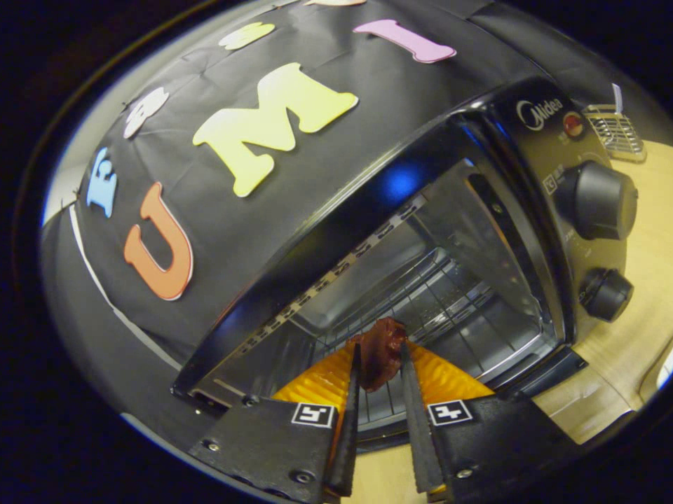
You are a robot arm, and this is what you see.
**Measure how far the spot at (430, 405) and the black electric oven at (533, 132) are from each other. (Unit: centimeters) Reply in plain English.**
About 12.1cm apart.

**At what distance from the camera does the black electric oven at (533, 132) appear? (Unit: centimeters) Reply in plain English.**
It's about 4.3cm away.

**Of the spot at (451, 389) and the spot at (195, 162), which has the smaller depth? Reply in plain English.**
The closer one is the spot at (451, 389).

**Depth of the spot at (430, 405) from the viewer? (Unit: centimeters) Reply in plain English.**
Its depth is about 6.1cm.

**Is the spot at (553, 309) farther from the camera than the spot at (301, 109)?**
No

